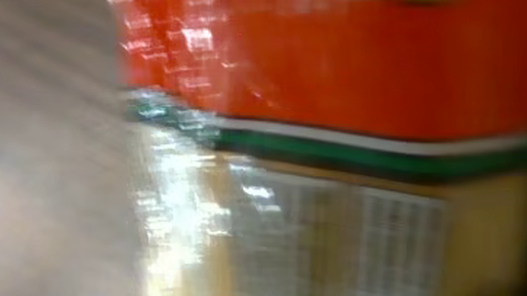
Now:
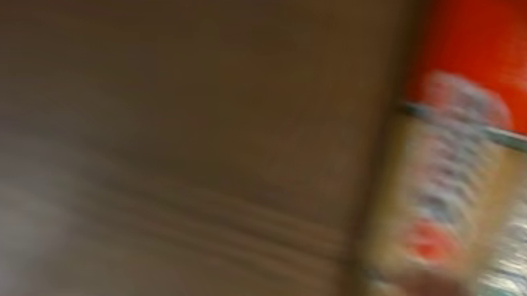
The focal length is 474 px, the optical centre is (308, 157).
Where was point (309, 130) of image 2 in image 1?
out of view
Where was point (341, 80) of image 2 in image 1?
out of view
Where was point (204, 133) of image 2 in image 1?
out of view
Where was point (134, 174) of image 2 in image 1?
out of view
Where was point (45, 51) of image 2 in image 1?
out of view
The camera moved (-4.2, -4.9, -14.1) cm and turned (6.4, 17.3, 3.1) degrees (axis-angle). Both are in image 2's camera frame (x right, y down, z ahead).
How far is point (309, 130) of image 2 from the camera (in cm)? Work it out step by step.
Same point in image 1: out of view, so can't triangulate
Depth: about 24.0 cm
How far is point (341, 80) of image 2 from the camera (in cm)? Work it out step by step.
Same point in image 1: out of view, so can't triangulate
Depth: about 23.1 cm
